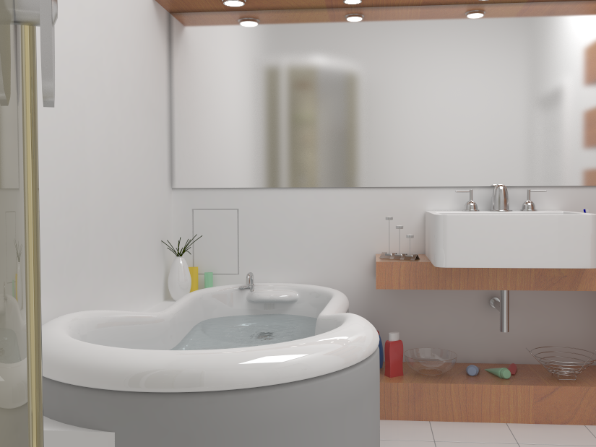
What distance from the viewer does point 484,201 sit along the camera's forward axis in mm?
3113

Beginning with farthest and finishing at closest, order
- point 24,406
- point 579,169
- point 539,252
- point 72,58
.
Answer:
point 579,169, point 539,252, point 72,58, point 24,406

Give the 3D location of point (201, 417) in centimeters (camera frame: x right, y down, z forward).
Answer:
(-21, 43, 142)

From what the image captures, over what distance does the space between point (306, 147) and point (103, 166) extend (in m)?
1.09

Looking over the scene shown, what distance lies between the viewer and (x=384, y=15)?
10.2 ft

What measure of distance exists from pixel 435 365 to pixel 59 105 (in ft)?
6.20

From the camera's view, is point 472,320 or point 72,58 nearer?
point 72,58

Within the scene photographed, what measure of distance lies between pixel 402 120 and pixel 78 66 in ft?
5.10

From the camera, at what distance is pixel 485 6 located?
10.0 ft

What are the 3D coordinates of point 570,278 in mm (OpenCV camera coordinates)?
(1177, 237, 2738)

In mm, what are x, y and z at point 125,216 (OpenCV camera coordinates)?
(-714, -30, 2676)

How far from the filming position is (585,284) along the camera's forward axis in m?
2.73

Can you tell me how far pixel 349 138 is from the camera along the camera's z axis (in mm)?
3167

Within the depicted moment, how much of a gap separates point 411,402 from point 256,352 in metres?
1.56

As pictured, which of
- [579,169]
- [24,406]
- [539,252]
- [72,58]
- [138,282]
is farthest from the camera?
[579,169]

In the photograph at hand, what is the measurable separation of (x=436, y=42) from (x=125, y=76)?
1.48 m

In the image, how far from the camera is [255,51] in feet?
10.5

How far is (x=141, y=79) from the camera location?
285 centimetres

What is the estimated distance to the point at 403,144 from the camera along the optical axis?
314cm

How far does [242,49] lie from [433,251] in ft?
4.59

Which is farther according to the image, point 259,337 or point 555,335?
point 555,335

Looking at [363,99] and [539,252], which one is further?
[363,99]

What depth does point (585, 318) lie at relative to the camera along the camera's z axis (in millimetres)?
3084
